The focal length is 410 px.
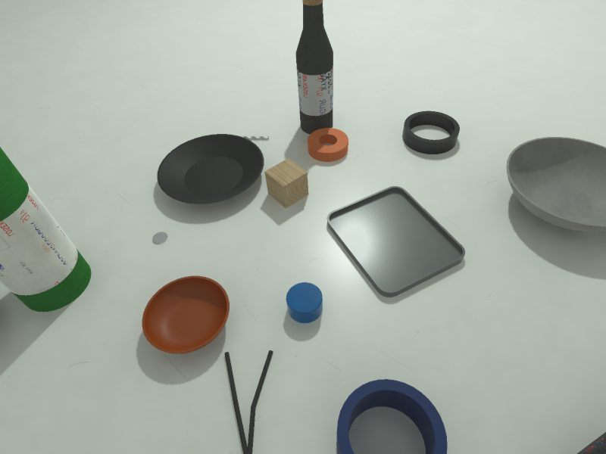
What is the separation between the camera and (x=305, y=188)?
628 millimetres

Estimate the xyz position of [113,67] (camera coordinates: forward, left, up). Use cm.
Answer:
(95.2, 43.9, 36.9)

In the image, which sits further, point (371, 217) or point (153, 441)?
point (371, 217)

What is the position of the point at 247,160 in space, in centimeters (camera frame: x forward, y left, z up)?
(68.8, 9.3, 11.1)

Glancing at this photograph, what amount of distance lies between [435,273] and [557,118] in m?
0.439

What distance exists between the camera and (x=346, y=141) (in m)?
0.693

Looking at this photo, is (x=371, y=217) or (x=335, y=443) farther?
(x=371, y=217)

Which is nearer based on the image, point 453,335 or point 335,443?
point 335,443

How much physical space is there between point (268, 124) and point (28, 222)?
1.453 ft

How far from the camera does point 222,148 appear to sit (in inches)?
28.05

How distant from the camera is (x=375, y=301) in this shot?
51.0 cm

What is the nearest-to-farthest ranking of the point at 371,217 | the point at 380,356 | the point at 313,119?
1. the point at 380,356
2. the point at 371,217
3. the point at 313,119

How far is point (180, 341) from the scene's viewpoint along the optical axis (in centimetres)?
48.3

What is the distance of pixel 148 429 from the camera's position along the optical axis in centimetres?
42.5

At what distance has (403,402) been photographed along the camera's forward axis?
403 mm

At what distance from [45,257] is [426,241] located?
0.475 metres

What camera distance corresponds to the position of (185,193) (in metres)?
0.645

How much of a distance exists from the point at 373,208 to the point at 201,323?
0.955 ft

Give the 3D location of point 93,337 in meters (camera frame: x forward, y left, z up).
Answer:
(0.497, 0.253, -0.134)

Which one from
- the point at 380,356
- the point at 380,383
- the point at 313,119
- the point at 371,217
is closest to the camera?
the point at 380,383

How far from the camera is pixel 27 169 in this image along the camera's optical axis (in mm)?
720

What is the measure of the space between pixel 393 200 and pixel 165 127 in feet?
1.492

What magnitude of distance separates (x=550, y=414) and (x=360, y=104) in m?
0.593
